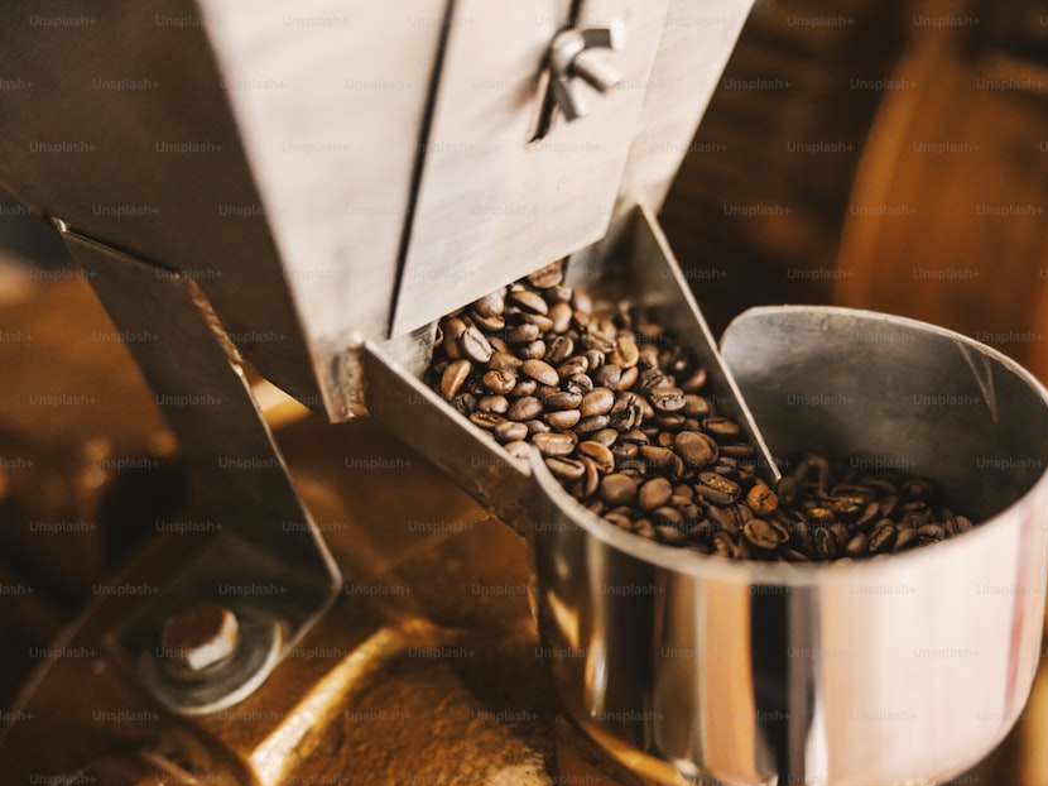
1. closer one? the metal bracket / the metal container rim
the metal container rim
